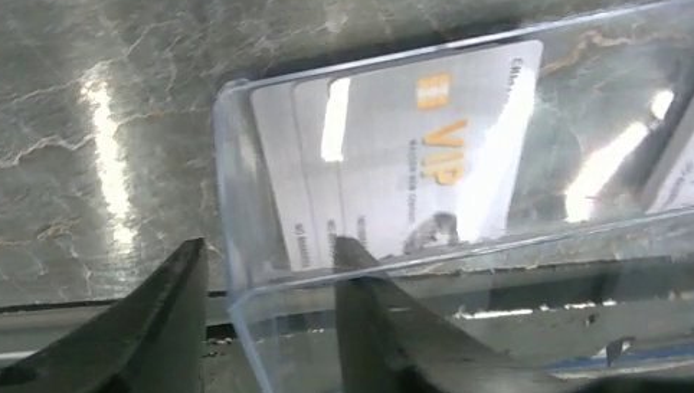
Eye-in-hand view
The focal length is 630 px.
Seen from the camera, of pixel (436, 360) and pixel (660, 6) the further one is pixel (660, 6).
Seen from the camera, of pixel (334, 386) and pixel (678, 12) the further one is pixel (334, 386).
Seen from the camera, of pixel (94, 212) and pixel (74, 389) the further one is pixel (94, 212).
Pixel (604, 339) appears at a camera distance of 334 millimeters.
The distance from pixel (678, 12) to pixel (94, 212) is 171 millimeters.
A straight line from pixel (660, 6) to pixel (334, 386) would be 217 millimeters long.
